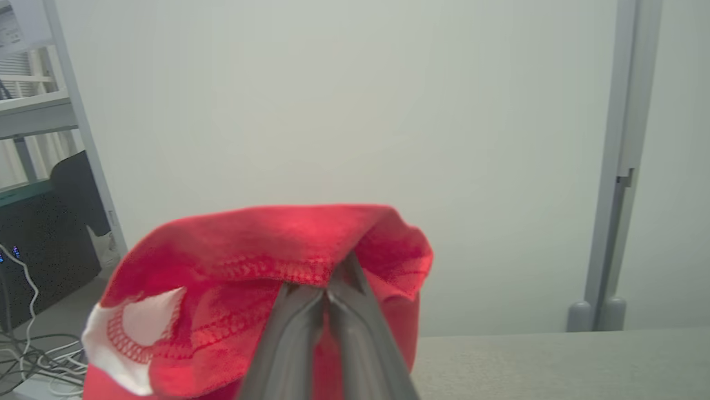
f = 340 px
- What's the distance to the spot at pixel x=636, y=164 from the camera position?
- 62.4cm
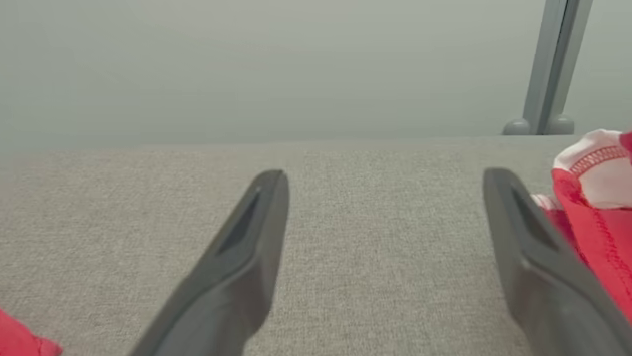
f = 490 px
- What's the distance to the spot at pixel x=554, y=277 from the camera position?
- 7.2cm
